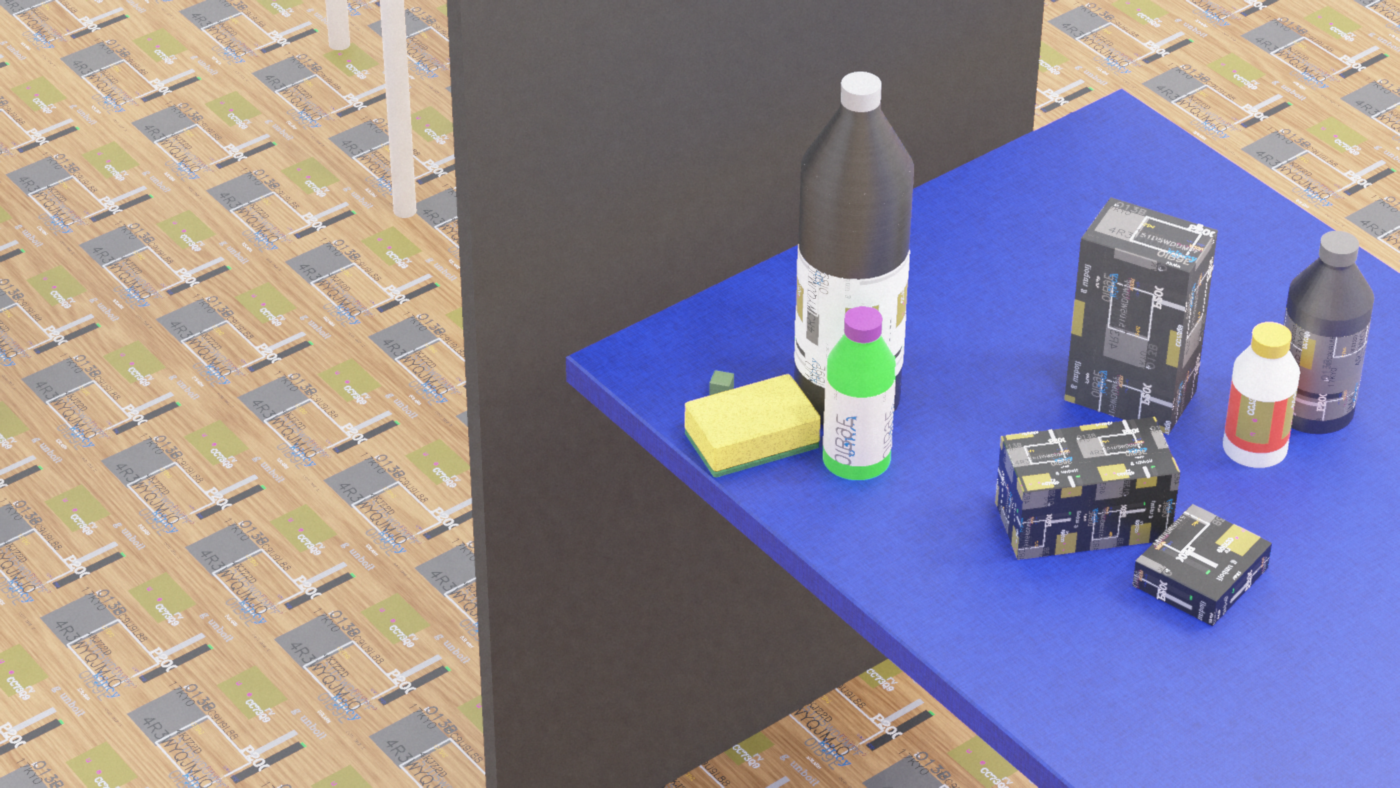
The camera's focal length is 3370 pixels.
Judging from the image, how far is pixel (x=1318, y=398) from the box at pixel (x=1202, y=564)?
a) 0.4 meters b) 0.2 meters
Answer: b) 0.2 meters
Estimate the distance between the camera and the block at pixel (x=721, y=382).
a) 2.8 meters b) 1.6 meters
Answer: a) 2.8 meters
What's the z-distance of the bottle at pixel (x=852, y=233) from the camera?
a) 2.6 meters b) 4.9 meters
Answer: a) 2.6 meters
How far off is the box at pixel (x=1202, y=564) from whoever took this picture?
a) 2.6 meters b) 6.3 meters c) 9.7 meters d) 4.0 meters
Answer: a) 2.6 meters
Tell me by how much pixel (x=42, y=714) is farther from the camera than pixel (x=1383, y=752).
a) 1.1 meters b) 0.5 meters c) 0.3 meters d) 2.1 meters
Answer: a) 1.1 meters
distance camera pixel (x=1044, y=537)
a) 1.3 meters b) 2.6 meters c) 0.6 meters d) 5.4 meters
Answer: b) 2.6 meters
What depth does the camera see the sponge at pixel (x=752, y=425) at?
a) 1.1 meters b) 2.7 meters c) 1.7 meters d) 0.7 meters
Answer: b) 2.7 meters
